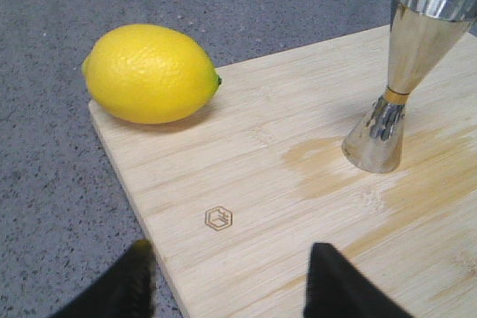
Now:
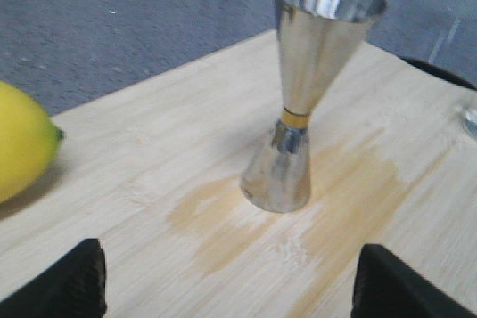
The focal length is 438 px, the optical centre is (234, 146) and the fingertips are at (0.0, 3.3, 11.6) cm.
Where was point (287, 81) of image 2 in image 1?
[392, 65]
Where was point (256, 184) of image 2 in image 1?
[354, 146]
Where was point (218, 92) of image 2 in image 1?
[339, 70]
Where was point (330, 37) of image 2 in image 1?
[431, 33]
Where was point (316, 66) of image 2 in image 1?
[417, 55]
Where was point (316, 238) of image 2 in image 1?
[395, 196]
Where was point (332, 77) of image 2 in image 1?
[430, 66]
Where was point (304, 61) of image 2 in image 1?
[408, 49]
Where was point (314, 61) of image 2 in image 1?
[415, 51]
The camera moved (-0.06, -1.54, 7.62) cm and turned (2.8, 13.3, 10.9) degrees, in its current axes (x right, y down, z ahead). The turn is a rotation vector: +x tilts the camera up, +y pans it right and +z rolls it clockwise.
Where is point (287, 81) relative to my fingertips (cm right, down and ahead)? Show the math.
In image 1: (392, 65)
Lens distortion: small, but there's too little parallax to triangulate reliably
Estimated depth ~ 19.5 cm
Right of the camera = (x - centre x) * depth / focal length = (287 - 234) * 19.5 / 438 = 2.4 cm
Down from the camera = (y - centre y) * depth / focal length = (81 - 146) * 19.5 / 438 = -2.9 cm
From the fingertips = (right, down, depth) - fingertips = (2.4, -2.9, 19.5) - (0.0, 3.3, 11.6) = (2.4, -6.2, 7.9) cm
If I closed now, would that point be between the fingertips? no
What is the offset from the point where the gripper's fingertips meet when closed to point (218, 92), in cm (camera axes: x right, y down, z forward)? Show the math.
In image 1: (339, 70)
Lens distortion: small
Corrected for the turn = (339, 70) rotated by (-2.8, -13.3, -10.9) degrees = (222, 85)
Shift in y = 85 - 92 = -7 px, too small to triangulate
Estimated depth ~ 32.5 cm
Right of the camera = (x - centre x) * depth / focal length = (218 - 234) * 32.5 / 438 = -1.2 cm
Down from the camera = (y - centre y) * depth / focal length = (92 - 146) * 32.5 / 438 = -4.0 cm
From the fingertips = (right, down, depth) - fingertips = (-1.2, -4.0, 32.5) - (0.0, 3.3, 11.6) = (-1.2, -7.3, 20.9) cm
If I closed now, would that point be between the fingertips? no
